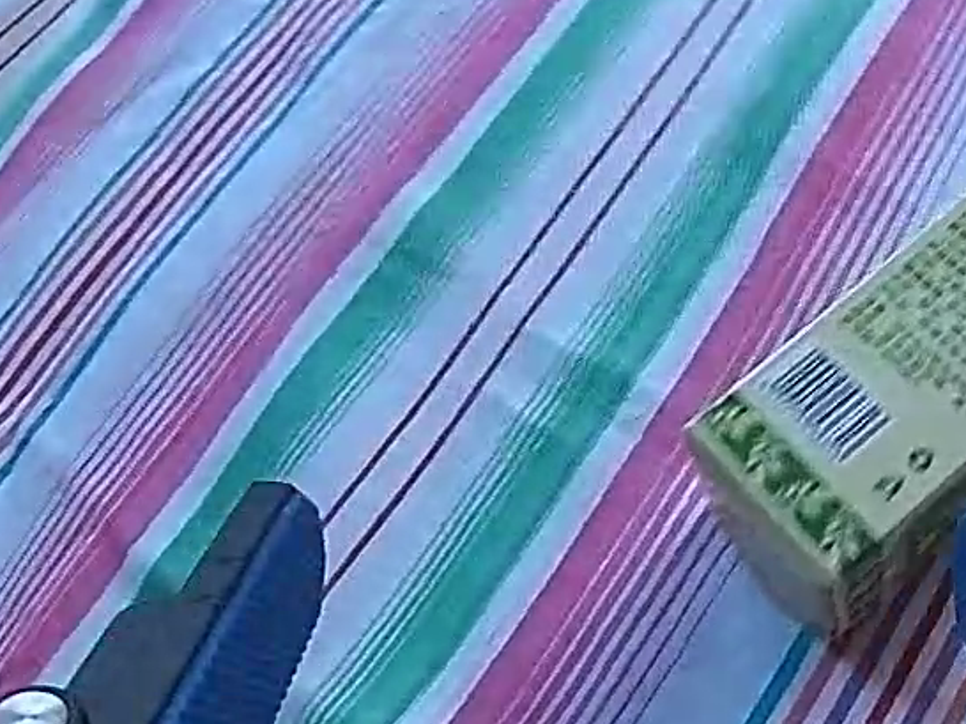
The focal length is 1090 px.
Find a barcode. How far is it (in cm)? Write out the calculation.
Position in the image: (814, 386)
Opposite edges: (789, 362), (868, 443)
Size in the image = sqrt((868 - 789)^2 + (443 - 362)^2) = 113 px
Actual size ≈ 1.5 cm
Depth = focal length * actual size / size in the image = 1090 * 1.5 / 113 = 14.5 cm
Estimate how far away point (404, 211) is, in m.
0.213
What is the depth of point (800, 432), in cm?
13.9
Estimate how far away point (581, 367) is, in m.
0.186
